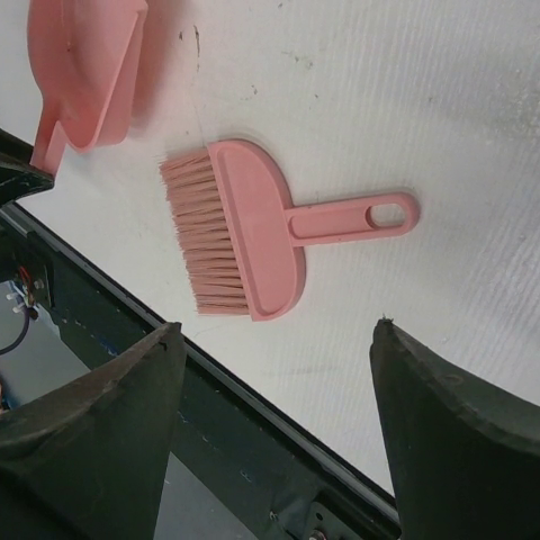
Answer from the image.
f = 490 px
What is the separation between the fingertips and the pink dustpan at [83, 33]?
Answer:
334 millimeters
